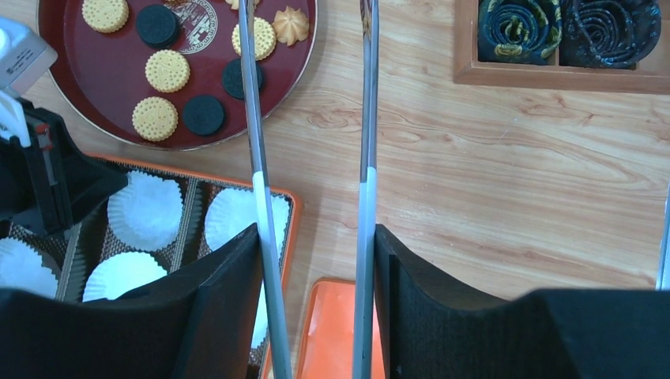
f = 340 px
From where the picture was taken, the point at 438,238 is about 37.9 centimetres away.
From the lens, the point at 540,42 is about 34.7 centimetres away.
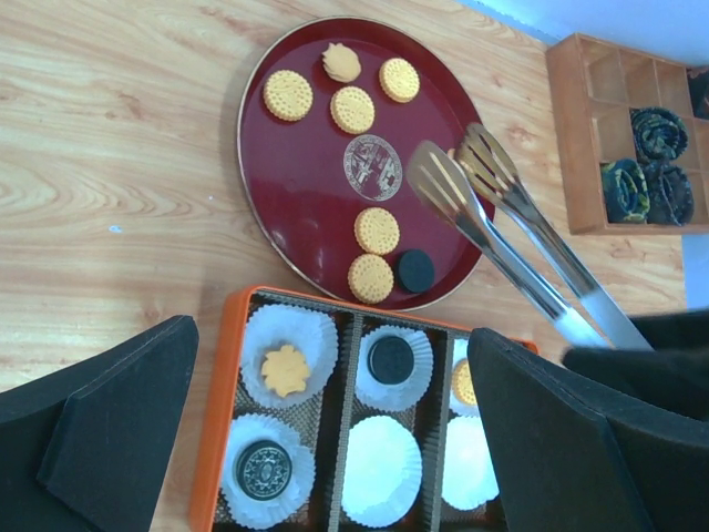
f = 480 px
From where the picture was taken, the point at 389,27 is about 50.9 centimetres away.
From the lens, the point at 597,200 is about 61.3 centimetres away.
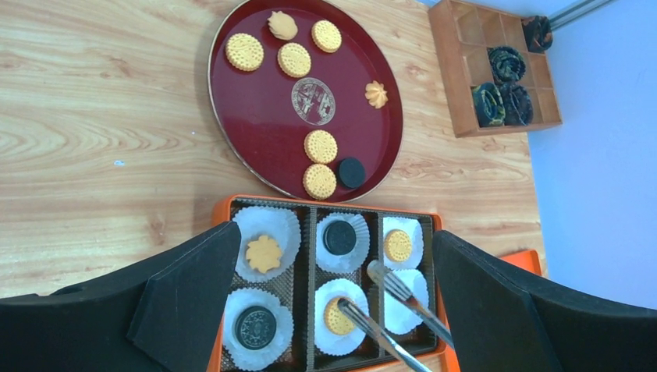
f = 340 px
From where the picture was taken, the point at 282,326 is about 39.3 centimetres away.
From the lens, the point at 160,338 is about 8.4 centimetres away.
